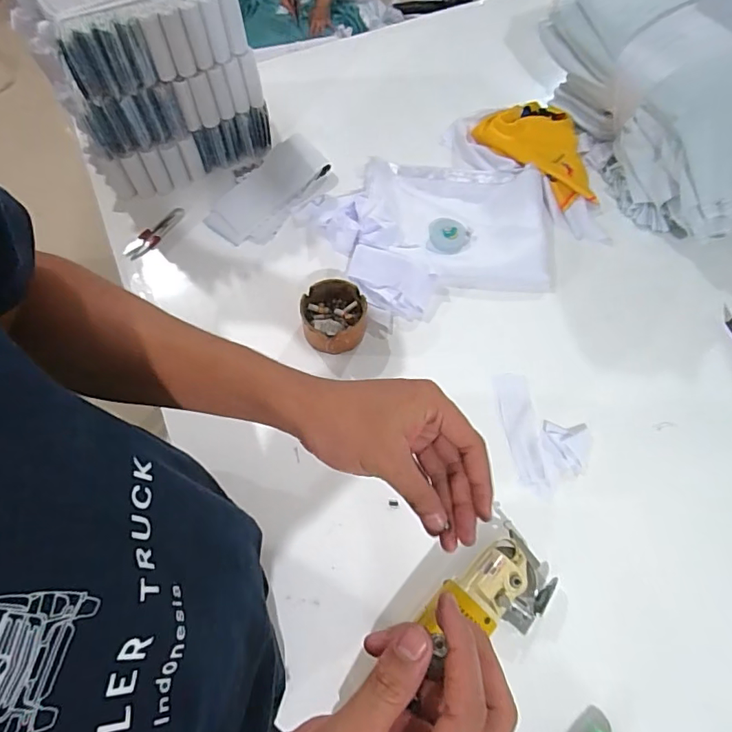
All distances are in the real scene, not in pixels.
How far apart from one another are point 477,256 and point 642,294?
0.751ft

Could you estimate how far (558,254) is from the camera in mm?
692

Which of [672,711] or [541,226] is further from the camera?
[541,226]

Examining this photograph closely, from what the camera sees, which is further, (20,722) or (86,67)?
(86,67)

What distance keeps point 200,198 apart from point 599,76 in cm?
60.2

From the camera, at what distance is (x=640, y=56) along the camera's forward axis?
0.631m

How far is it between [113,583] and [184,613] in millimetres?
58

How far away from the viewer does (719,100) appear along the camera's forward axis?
0.584 meters

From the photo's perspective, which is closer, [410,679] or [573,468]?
[410,679]

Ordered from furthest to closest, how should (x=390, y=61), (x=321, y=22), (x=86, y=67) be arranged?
(x=321, y=22) → (x=390, y=61) → (x=86, y=67)

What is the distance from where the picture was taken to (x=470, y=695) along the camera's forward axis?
0.762ft

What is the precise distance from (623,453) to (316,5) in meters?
2.422

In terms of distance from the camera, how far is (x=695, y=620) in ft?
1.713

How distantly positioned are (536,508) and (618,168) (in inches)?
20.72

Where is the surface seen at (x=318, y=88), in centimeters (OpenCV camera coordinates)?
(-8.6, -49.8, 88.2)

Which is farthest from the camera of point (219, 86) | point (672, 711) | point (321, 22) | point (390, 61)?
point (321, 22)

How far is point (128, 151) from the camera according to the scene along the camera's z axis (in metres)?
0.685

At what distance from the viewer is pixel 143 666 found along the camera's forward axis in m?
0.249

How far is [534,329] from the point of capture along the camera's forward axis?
2.140 feet

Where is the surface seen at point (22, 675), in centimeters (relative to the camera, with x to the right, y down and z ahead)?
(-14.1, 12.7, 20.1)

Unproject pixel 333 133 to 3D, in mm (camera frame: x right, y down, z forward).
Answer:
(-60, -429, 909)

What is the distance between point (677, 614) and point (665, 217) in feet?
1.666

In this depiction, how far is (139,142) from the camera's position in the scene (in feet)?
2.227
